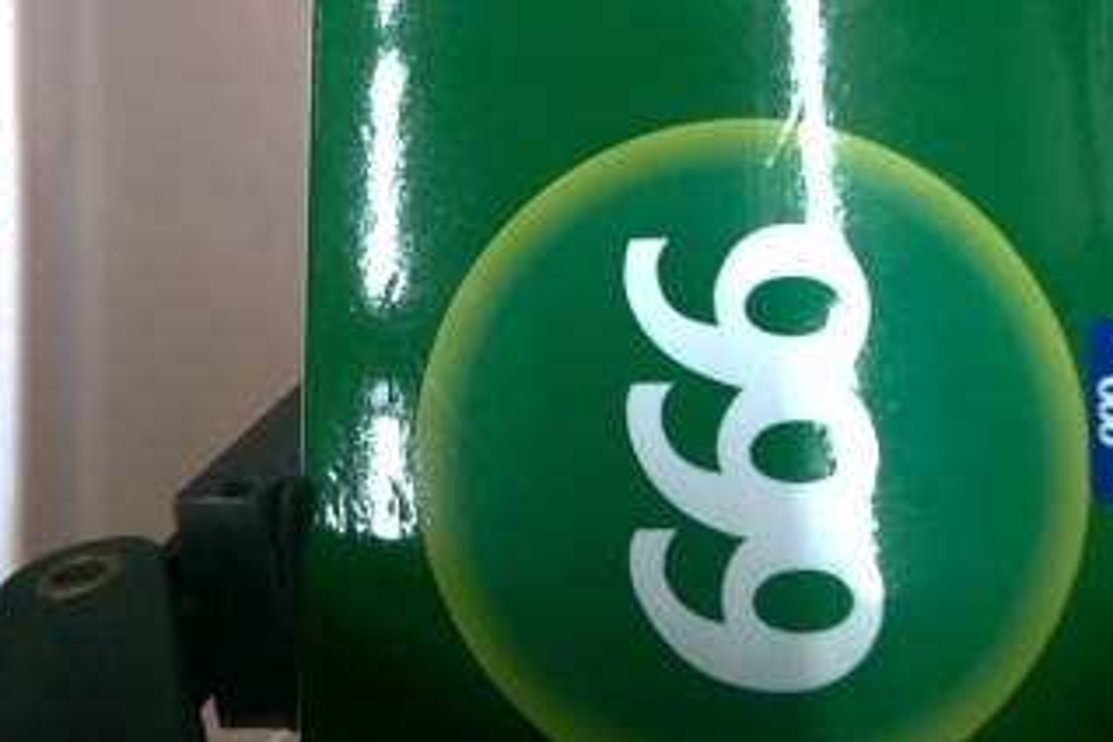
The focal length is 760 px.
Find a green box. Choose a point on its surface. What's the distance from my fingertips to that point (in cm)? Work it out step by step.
Where the fingertips would meet: at (702, 379), depth ≈ 11.2 cm
Green box: at (743, 197), depth ≈ 6.5 cm
Forward = object depth - fingertip depth = 6.5 - 11.2 = -4.7 cm
Right of the fingertips ≈ 0.0 cm
Down from the fingertips ≈ -1.8 cm
Straight-line distance = sqrt(forward^2 + right^2 + down^2) = sqrt((-4.7)^2 + 0.0^2 + (-1.8)^2) = 5.0 cm
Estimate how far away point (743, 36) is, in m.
0.065
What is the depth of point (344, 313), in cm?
6.7
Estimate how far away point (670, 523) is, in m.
0.065
